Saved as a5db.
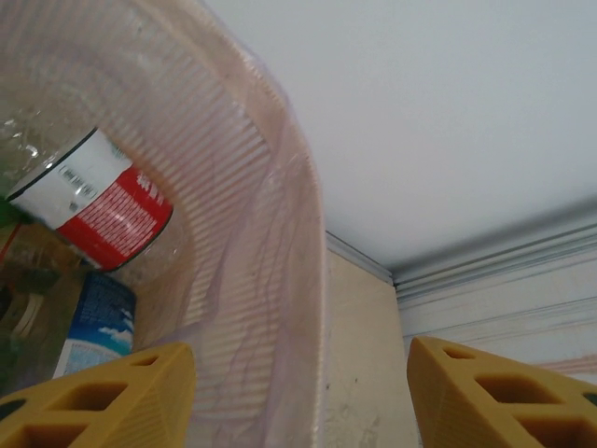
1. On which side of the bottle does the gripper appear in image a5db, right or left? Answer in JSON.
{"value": "right"}
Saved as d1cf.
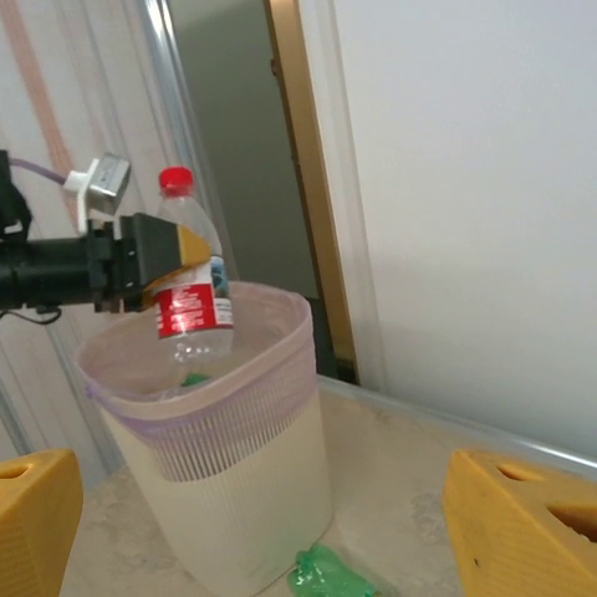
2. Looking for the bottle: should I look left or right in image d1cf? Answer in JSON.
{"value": "left"}
